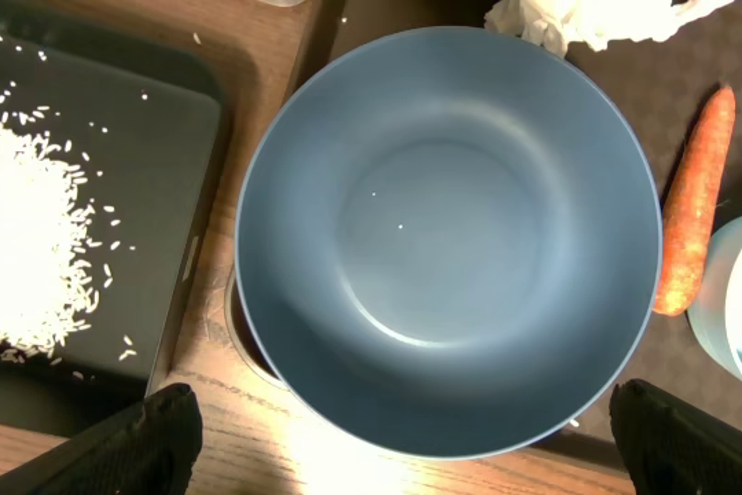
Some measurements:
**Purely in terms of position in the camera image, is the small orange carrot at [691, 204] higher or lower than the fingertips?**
In the camera image, the small orange carrot at [691, 204] appears higher than the fingertips.

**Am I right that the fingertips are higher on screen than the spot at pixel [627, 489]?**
Yes.

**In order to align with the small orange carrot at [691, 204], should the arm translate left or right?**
From what I can see, right.

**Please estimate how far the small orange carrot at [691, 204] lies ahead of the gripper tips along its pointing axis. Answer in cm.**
About 16.0 centimetres.

